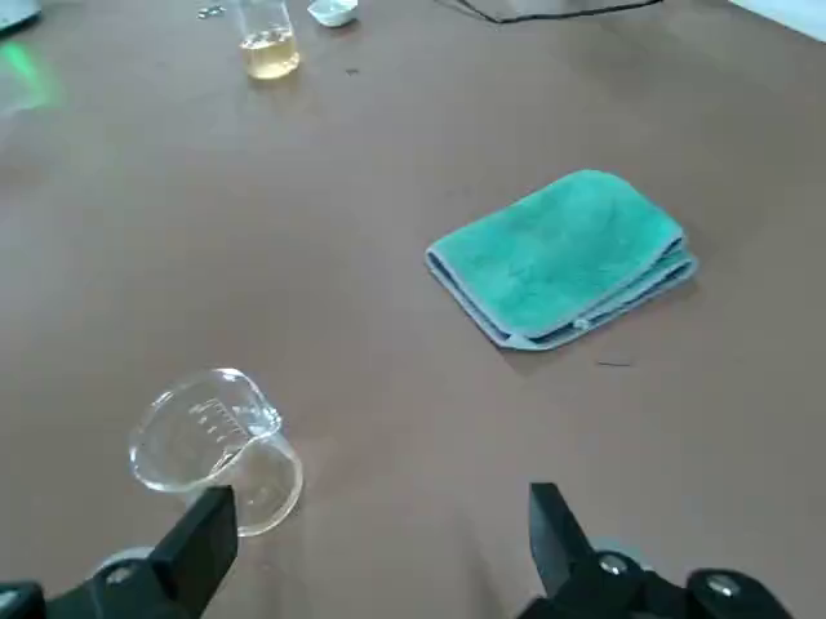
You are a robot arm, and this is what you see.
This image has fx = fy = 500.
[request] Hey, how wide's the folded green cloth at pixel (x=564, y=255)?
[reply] 14.7 cm
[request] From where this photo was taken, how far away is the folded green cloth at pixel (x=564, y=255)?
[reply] 33.0 cm
